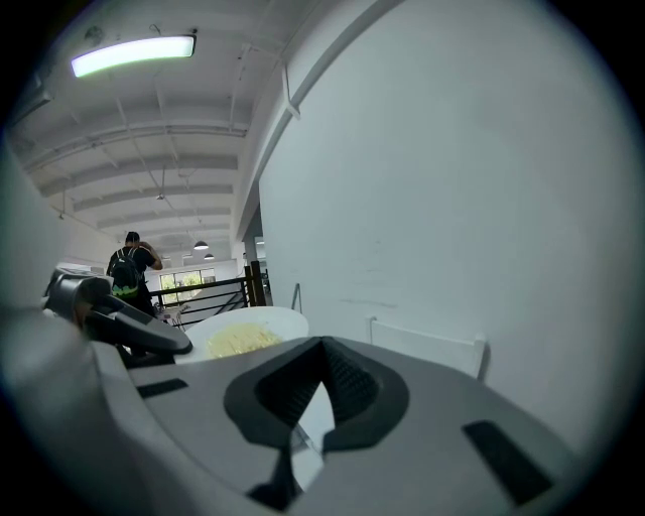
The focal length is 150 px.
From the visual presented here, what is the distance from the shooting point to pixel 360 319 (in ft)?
1.796

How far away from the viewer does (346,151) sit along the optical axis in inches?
19.79

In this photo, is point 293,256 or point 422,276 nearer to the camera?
point 422,276

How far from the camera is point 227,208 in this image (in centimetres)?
441.4

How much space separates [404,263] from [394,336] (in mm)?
214

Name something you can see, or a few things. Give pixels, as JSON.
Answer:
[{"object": "plate", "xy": [248, 332]}]

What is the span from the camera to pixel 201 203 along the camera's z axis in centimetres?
362.3

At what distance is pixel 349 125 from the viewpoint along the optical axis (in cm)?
46.7

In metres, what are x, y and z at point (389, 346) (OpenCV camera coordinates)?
(0.196, 0.265, 0.414)

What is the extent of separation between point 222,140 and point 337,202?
9.868ft

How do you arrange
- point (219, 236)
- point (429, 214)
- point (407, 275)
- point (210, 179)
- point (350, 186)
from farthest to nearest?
1. point (219, 236)
2. point (210, 179)
3. point (350, 186)
4. point (407, 275)
5. point (429, 214)

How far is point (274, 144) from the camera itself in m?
1.056

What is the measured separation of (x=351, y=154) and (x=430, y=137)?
283 mm

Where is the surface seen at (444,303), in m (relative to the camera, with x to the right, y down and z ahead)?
(0.292, 0.107, 0.311)

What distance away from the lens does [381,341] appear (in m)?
0.438

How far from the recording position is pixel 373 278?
0.485 meters

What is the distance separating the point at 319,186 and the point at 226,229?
18.298ft

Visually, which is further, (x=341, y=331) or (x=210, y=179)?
(x=210, y=179)
